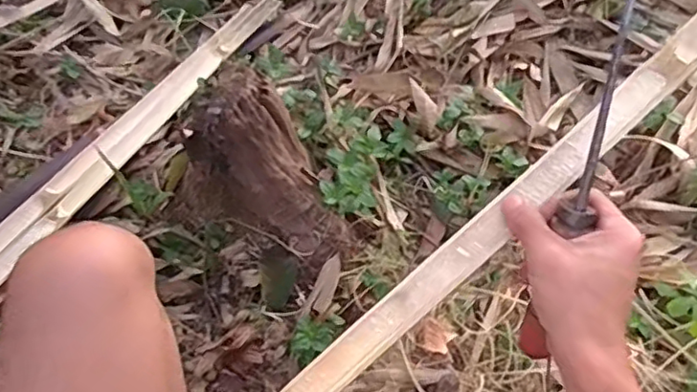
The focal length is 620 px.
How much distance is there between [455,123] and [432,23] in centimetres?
27.5

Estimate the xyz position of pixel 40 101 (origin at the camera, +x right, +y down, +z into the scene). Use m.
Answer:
(-0.534, -0.164, 1.077)

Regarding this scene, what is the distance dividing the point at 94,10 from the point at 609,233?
42.10 inches

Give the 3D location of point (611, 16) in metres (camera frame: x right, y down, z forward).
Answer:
(0.479, -0.327, 1.131)

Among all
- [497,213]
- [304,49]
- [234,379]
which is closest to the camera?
[497,213]

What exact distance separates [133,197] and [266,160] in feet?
0.912

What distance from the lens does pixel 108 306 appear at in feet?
1.611

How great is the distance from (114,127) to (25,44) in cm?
26.7

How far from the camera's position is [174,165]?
3.180ft

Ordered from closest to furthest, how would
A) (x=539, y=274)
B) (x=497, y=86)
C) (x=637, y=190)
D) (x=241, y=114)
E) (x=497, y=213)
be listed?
(x=539, y=274), (x=497, y=213), (x=241, y=114), (x=637, y=190), (x=497, y=86)

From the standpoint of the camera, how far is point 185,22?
115.9 cm

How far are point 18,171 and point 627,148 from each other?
0.991m

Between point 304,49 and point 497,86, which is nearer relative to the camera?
point 497,86

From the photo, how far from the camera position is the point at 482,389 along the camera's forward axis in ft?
2.646

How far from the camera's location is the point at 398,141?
39.62 inches

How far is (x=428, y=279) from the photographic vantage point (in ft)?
1.514

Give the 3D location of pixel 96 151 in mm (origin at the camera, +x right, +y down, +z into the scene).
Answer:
(-393, -69, 968)

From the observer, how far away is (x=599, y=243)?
414 mm

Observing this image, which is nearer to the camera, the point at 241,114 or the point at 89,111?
the point at 241,114

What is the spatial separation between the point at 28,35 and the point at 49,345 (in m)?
0.821

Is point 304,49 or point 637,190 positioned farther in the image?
point 304,49

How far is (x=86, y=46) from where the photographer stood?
1.152m

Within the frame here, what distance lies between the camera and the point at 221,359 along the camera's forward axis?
833 millimetres
